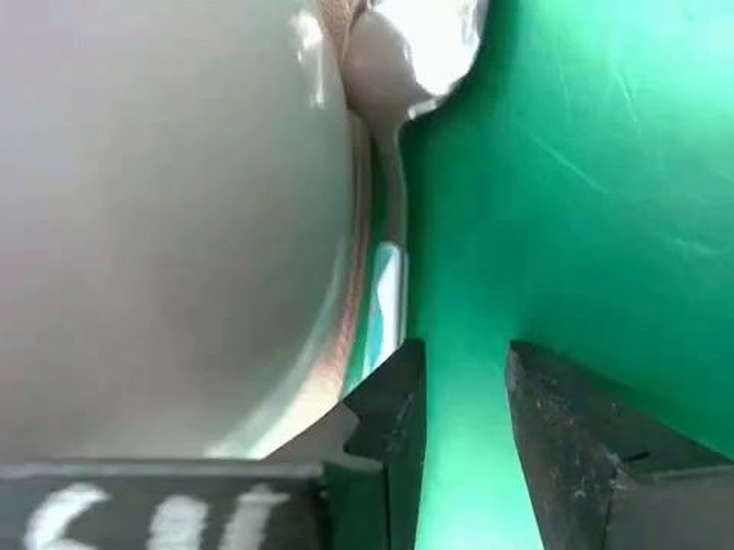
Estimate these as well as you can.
**From the wrist cam's point of view, where is the metal spoon near (393, 92) relative to the gripper's aim, horizontally and vertically? Answer in a sentence.**
The end effector points straight at the metal spoon near (393, 92) after shifting 1.7 centimeters left and 5.6 centimeters up.

**What's the along-axis gap between the gripper tips and the metal spoon near (393, 92)? Answer in a sentence.**
Along where the gripper points, the separation between its tips and the metal spoon near (393, 92) is 1.8 centimeters.

